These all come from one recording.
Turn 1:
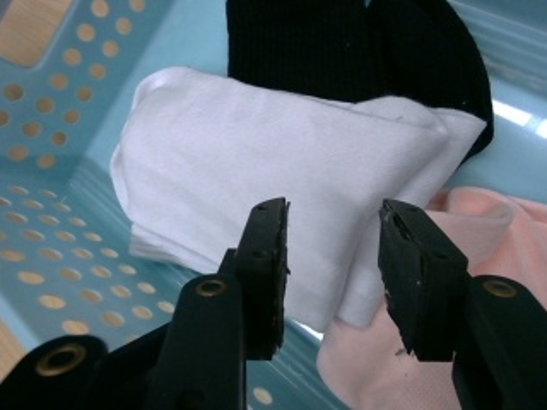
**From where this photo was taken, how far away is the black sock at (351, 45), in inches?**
6.2 in

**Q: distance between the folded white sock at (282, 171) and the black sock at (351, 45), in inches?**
2.5 in

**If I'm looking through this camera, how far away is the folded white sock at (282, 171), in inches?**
5.8 in

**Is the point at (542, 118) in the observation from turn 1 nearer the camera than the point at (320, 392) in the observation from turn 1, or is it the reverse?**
The point at (542, 118) in the observation from turn 1

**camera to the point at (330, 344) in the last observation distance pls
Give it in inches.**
5.9 in

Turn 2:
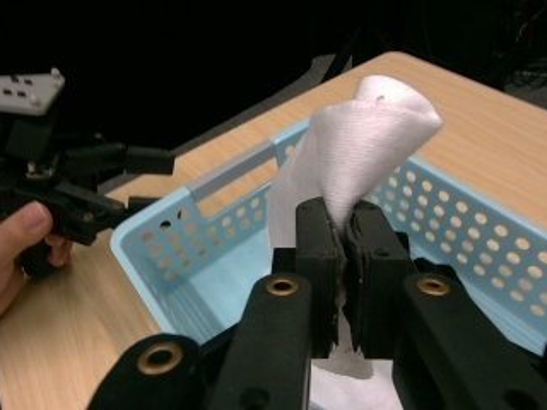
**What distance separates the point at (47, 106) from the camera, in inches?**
10.0 in

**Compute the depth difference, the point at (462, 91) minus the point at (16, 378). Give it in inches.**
7.3 in

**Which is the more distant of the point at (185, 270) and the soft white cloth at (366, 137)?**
The point at (185, 270)

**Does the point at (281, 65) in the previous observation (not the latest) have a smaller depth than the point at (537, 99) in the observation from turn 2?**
Yes

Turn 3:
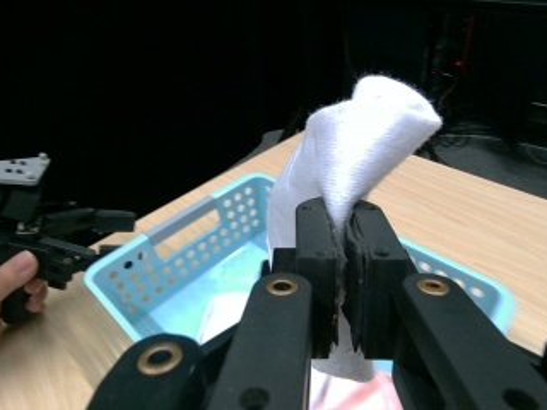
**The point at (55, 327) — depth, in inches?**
15.6 in

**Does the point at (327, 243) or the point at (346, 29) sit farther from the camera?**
The point at (346, 29)

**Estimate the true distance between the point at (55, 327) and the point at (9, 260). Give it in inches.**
4.2 in

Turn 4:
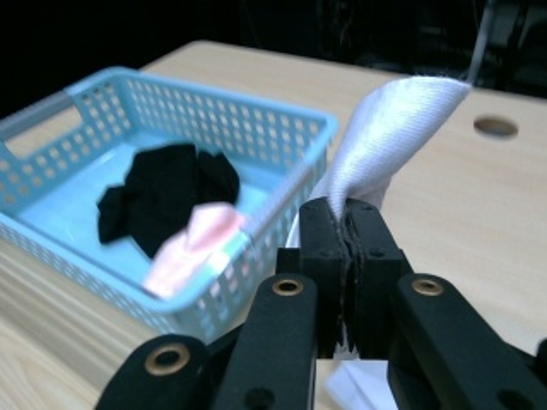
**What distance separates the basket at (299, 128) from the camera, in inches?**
13.3 in

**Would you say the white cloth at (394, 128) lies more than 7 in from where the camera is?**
No

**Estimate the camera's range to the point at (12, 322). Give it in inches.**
12.0 in

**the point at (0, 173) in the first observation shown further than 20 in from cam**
No

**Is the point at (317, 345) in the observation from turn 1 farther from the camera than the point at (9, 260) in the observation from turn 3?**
No

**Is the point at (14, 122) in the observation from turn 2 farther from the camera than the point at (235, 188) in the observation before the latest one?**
No

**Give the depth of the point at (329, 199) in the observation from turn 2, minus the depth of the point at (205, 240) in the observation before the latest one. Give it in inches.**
-11.7 in

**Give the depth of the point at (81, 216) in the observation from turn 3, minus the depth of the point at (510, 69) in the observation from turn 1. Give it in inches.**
10.3 in

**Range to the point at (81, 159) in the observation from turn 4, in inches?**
17.0 in

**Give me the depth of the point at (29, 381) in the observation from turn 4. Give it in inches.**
10.6 in

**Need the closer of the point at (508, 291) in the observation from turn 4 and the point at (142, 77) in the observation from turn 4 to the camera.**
The point at (508, 291) in the observation from turn 4

